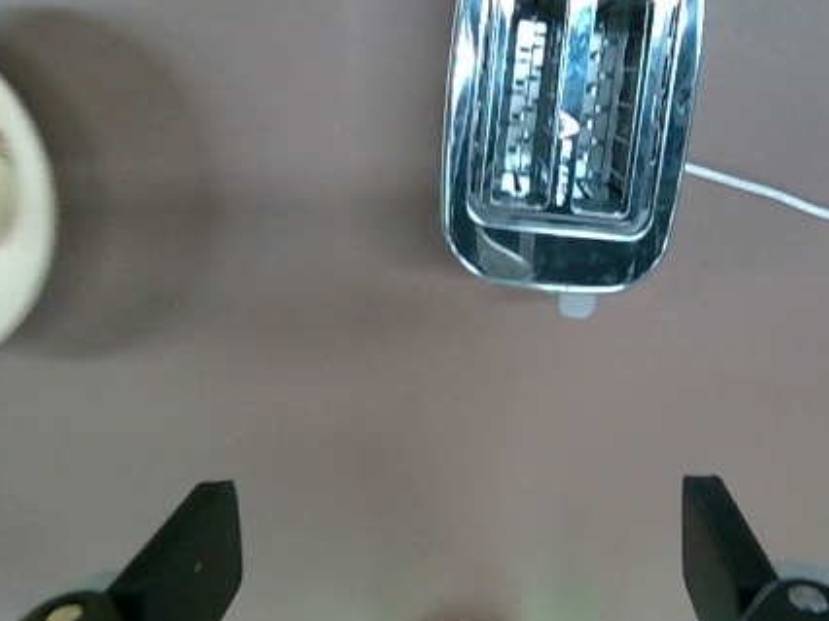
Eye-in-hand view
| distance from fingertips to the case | Not in this picture |
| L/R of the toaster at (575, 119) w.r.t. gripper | Right |
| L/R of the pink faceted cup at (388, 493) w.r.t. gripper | No pink faceted cup in view |
